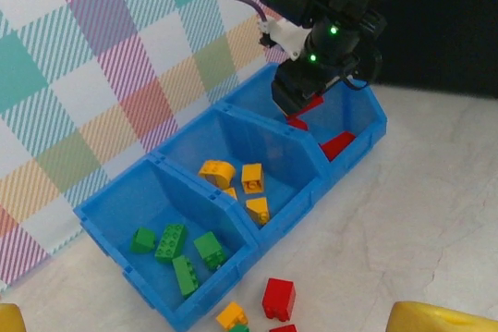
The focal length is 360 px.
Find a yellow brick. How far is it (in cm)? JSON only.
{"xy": [232, 316], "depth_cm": 44.7}
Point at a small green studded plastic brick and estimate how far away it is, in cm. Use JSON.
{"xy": [144, 238], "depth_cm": 58.8}
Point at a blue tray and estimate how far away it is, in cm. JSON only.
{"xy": [161, 191], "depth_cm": 62.6}
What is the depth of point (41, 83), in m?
0.56
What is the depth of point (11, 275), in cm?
65.8
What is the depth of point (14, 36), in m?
0.51
